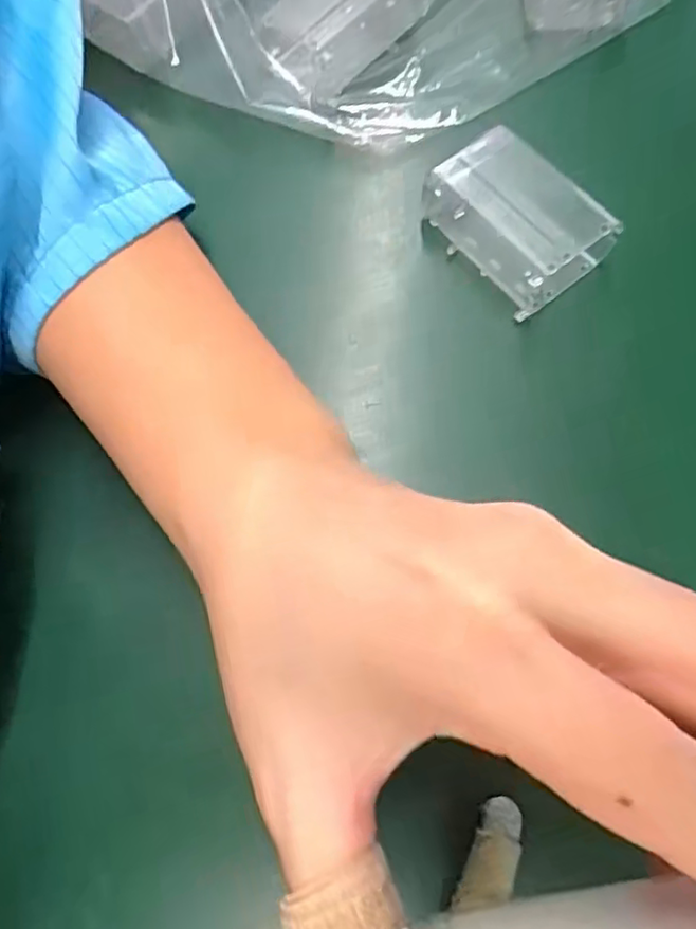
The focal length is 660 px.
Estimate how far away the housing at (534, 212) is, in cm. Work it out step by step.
Edges: (450, 157), (577, 282)
Physical size ~ 6.0 cm
Size in pixels = sqrt((577 - 450)**2 + (282 - 157)**2) = 178 px
Depth = focal length * physical size / size in pixels = 660 * 6.0 / 178 = 22.2 cm
